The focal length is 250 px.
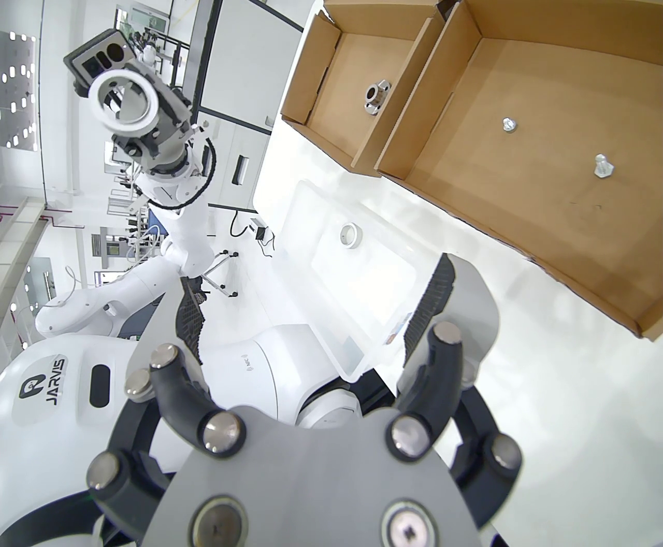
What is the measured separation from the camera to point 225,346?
1.656 feet

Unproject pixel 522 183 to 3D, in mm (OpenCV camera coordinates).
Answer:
(232, -93, 262)

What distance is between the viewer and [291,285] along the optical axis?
0.482m

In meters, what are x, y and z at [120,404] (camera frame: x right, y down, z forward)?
(-0.269, 0.189, 0.331)

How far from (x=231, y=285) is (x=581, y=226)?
353.4 centimetres

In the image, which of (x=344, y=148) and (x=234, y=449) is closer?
(x=234, y=449)

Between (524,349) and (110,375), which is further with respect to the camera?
(110,375)

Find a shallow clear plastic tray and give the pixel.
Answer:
(362, 280)

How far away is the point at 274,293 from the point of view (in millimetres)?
2427

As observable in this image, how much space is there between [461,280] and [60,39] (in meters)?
6.602

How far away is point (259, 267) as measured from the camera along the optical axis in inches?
105.56

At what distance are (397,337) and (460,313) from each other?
1.092ft

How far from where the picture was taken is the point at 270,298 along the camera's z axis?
2.505 meters

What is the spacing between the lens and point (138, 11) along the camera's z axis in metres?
3.761

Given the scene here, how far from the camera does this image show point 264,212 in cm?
79.0

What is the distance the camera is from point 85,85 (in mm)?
246

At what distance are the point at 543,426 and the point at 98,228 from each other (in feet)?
22.290

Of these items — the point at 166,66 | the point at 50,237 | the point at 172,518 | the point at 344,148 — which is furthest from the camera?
the point at 50,237
